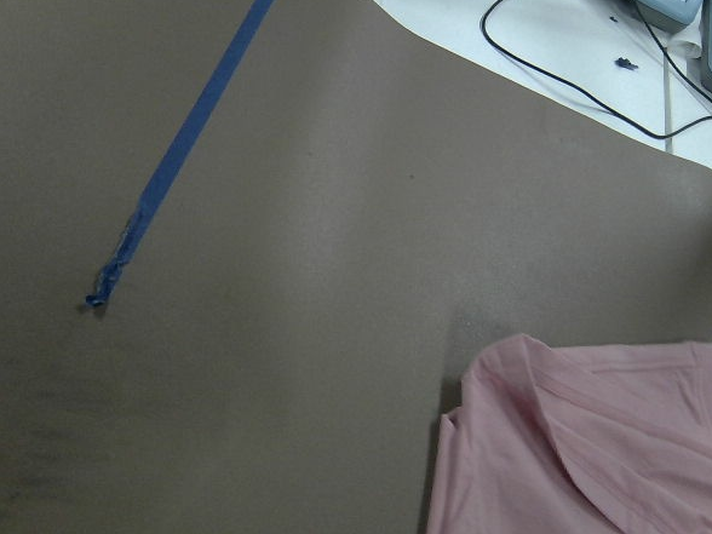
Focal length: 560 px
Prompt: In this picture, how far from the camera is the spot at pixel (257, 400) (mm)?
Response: 247 mm from the camera.

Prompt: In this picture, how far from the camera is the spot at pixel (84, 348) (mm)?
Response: 235 mm from the camera.

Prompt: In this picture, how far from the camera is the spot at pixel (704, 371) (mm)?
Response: 332 mm from the camera.

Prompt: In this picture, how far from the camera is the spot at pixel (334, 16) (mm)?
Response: 365 mm from the camera.

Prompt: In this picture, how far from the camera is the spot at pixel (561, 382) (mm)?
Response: 298 mm from the camera.

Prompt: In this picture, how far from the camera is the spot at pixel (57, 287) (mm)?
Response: 242 mm from the camera.

